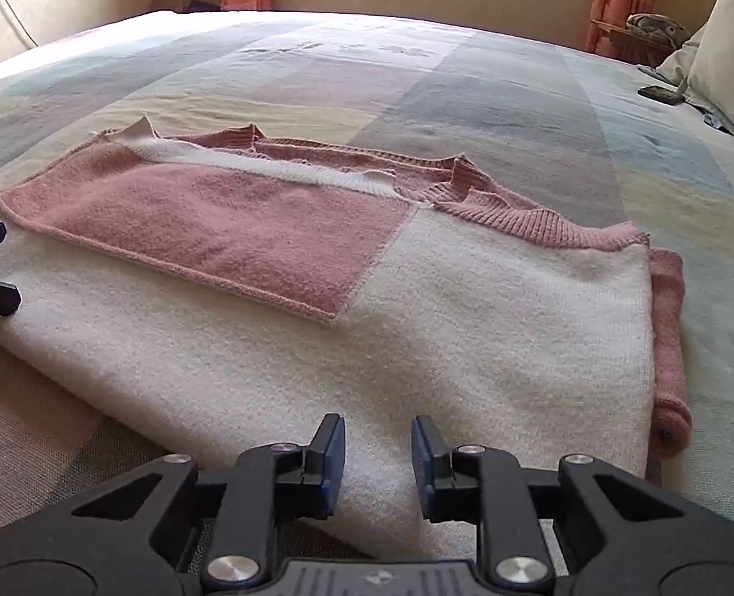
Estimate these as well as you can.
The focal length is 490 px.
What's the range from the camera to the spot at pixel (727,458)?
~0.182 m
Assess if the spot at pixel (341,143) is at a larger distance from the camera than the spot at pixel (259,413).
Yes
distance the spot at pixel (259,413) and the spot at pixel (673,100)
~1.047 m
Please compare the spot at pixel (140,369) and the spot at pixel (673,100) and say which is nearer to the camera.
The spot at pixel (140,369)
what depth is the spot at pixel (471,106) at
~0.544 m
